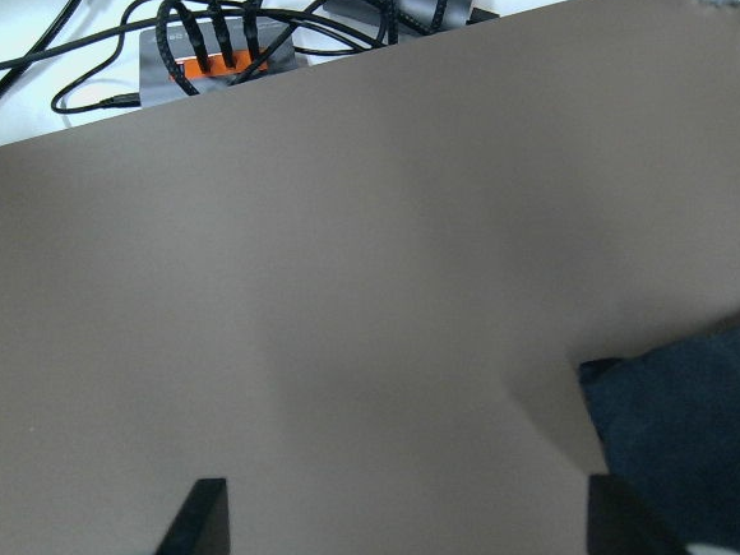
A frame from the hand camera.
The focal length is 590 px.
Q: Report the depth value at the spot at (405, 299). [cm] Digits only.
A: 27.0
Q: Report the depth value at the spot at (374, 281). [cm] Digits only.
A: 27.2
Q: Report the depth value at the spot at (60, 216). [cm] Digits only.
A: 27.9
